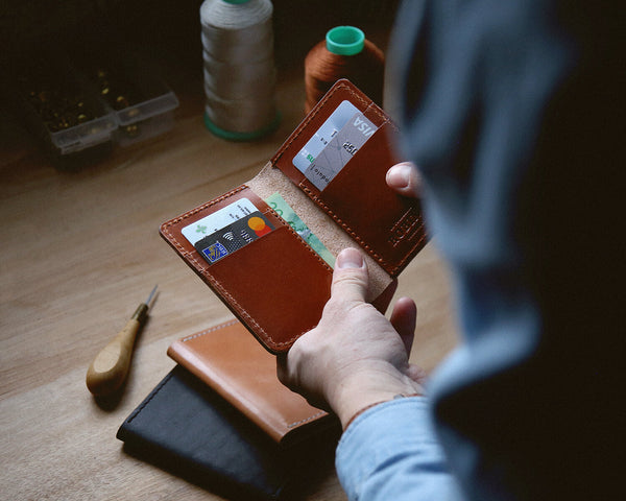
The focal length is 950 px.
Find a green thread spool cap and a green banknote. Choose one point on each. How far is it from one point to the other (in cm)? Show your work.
Green thread spool cap: pixel (242, 135), depth: about 86.3 cm
Green banknote: pixel (299, 227), depth: about 68.6 cm
Offset in the image plane: about 10.3 cm
Depth offset = 86.3 - 68.6 = 17.7 cm
Distance = sqrt(offset in the image plane^2 + depth offset^2) = sqrt(10.3^2 + 17.7^2) = 20.5 cm
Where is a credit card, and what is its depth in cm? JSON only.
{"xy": [340, 150], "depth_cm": 67.7}
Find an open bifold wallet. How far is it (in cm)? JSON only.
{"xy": [305, 221], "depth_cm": 68.8}
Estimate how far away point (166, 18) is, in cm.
91.3
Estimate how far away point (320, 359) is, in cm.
60.9
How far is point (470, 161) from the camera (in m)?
0.386
